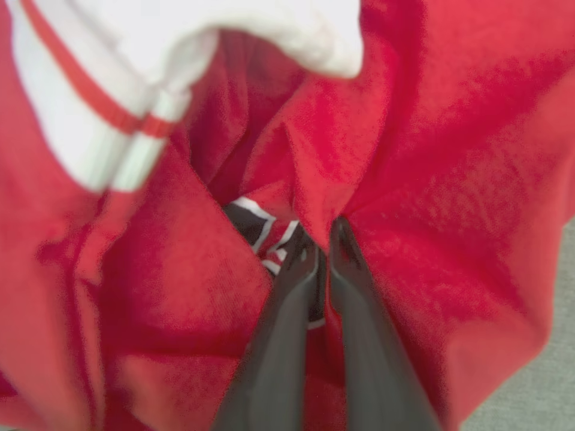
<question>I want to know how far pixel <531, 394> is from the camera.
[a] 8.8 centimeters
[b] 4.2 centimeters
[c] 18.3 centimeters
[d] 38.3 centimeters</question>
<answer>[a]</answer>
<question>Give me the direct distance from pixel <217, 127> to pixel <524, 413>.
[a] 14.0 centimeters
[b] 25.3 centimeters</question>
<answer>[a]</answer>
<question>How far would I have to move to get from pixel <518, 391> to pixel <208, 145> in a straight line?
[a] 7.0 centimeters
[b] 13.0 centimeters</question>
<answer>[b]</answer>
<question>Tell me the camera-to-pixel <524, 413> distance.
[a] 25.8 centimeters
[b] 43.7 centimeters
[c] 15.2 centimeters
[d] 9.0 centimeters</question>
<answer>[d]</answer>
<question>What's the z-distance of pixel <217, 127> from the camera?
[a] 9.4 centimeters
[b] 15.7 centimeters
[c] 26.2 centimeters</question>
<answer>[a]</answer>
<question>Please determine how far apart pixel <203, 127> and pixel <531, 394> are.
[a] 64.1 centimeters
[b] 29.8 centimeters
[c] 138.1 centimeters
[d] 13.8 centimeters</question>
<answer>[d]</answer>
